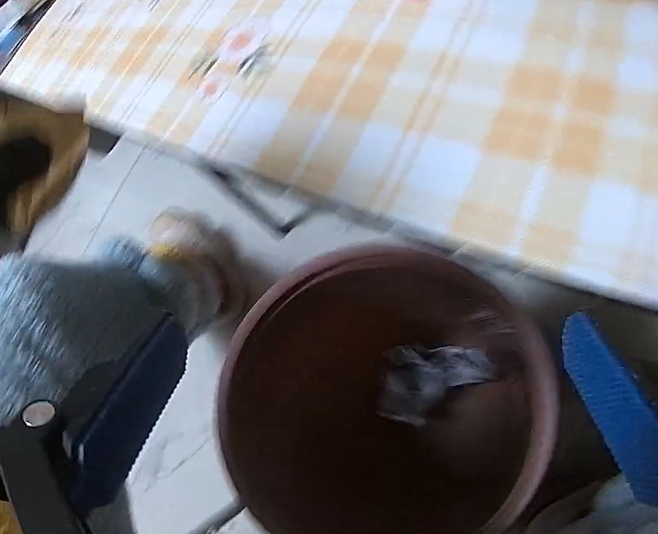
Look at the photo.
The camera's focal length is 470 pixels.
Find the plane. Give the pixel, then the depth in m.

No plane in view, so I can't say.

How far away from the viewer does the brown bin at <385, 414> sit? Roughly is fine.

0.52 m

